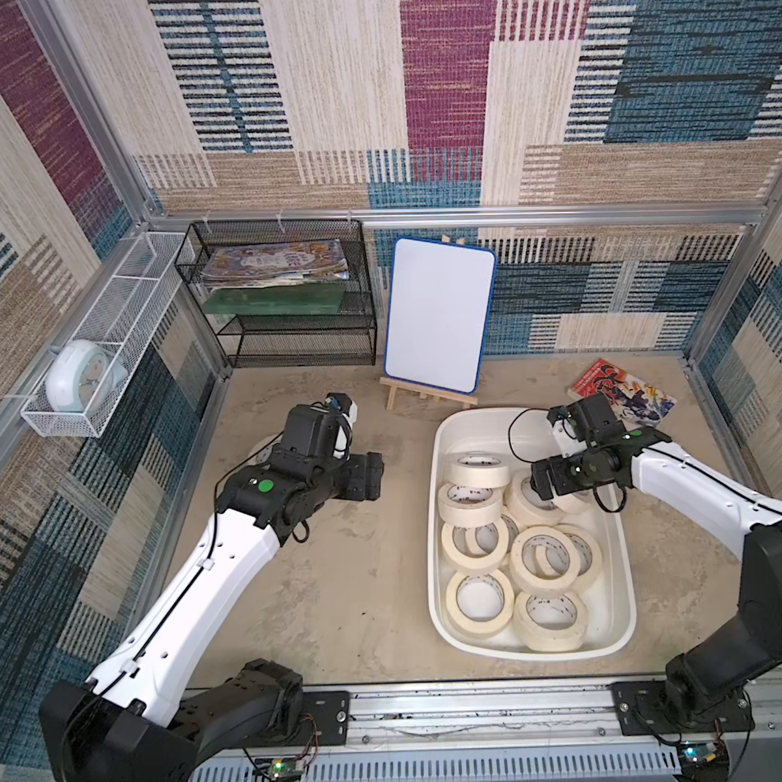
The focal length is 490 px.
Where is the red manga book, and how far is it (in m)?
(640, 404), 1.121 m
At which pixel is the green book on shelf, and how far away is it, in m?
(326, 298), 1.020 m
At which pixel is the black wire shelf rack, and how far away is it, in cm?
(275, 294), 102.1 cm
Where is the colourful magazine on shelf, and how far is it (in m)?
(261, 262), 0.870 m
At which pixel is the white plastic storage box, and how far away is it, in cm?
(512, 572), 83.8 cm
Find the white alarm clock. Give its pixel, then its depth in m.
(81, 373), 0.637 m
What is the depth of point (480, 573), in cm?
85.2
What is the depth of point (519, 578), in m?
0.813
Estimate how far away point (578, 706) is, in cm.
76.9
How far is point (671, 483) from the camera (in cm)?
58.4
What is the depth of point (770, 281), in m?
0.997
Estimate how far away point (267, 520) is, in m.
0.494
